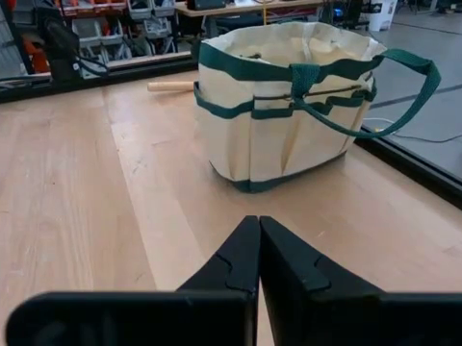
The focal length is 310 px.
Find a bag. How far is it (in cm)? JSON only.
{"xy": [285, 86], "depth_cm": 25.8}
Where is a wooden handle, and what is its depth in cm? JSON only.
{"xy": [157, 86], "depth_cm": 60.5}
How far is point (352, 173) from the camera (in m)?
0.369
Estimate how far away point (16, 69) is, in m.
2.453
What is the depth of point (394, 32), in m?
4.598
